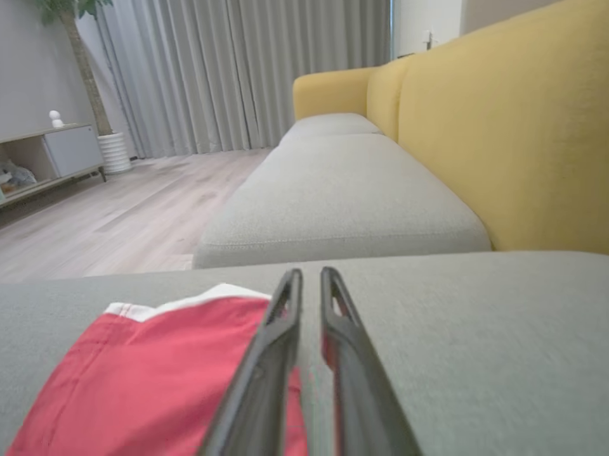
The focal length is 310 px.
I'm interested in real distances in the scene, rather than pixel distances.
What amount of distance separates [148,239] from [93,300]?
124.7 cm

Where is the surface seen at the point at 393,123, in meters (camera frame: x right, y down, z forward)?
(0.418, -0.487, 1.503)

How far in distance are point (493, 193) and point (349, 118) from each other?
1.774 metres

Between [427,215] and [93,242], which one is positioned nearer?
[427,215]

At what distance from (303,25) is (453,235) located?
10.645 ft

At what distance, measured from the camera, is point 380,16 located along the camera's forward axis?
305.1cm

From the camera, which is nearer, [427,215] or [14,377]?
[14,377]

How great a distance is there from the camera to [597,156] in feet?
1.353

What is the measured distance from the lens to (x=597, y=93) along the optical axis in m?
0.394

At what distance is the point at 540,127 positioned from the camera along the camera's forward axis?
0.459 metres

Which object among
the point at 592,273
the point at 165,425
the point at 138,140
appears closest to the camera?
the point at 165,425

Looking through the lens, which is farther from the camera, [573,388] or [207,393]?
[573,388]

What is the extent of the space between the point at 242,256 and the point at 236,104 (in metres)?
3.225

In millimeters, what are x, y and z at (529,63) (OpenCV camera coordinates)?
(346, -253, 486)

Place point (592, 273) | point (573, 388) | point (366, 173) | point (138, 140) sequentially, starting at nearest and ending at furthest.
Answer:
1. point (573, 388)
2. point (592, 273)
3. point (366, 173)
4. point (138, 140)

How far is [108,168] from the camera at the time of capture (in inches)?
117.12

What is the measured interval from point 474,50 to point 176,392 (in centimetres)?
85.2

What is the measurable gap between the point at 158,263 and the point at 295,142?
75.8 cm

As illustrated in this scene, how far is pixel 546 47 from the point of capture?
45.4cm

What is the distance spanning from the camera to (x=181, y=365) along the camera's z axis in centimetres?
19.5

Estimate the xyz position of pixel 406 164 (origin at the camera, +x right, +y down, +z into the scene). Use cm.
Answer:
(28.9, -17.9, 89.8)

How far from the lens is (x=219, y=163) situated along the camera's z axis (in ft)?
9.729

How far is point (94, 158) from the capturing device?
260.1 centimetres
